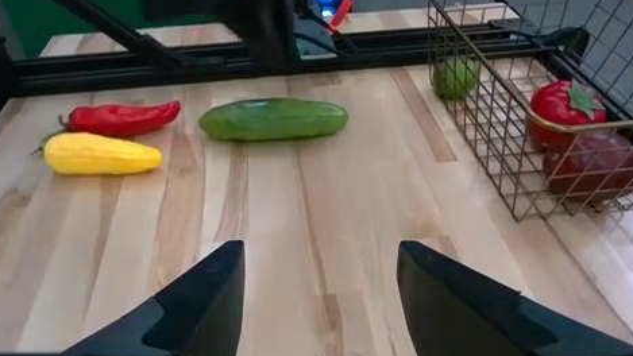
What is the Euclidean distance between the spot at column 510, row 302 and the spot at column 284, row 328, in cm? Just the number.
27.4
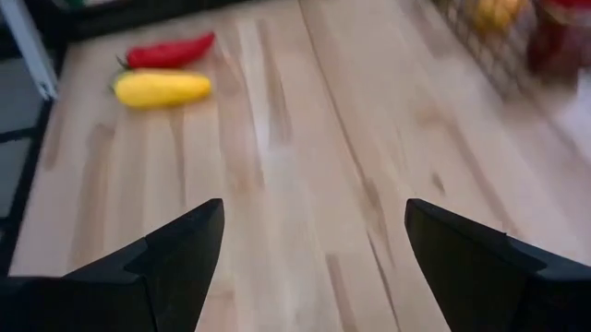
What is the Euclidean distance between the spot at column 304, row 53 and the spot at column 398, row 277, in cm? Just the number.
30.1
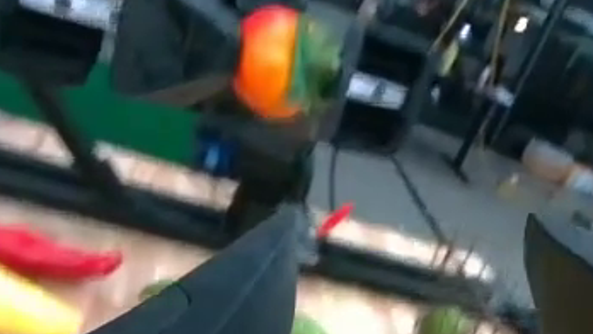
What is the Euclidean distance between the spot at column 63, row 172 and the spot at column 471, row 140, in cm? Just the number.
462.2
